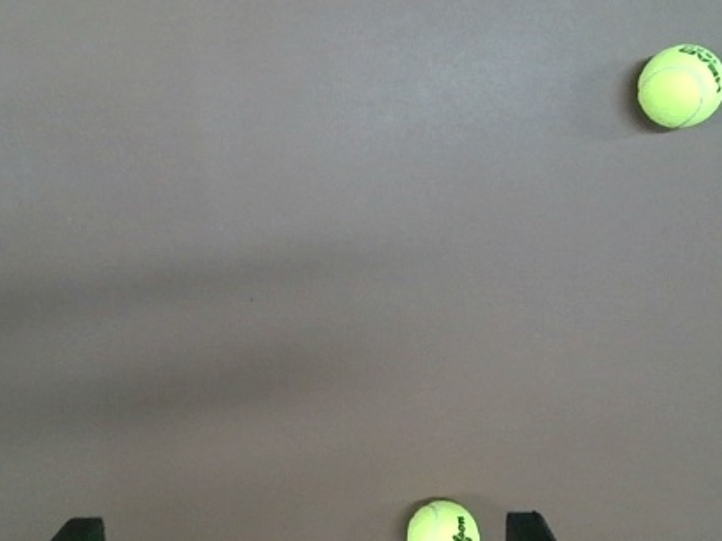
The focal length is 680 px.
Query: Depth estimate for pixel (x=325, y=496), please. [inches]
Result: around 26.5 in
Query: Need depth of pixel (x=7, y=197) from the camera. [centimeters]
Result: around 62.0 cm
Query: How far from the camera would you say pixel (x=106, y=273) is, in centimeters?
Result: around 63.3 cm
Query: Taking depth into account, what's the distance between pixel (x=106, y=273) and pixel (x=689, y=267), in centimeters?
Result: around 54.4 cm
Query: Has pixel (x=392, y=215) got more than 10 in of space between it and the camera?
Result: yep
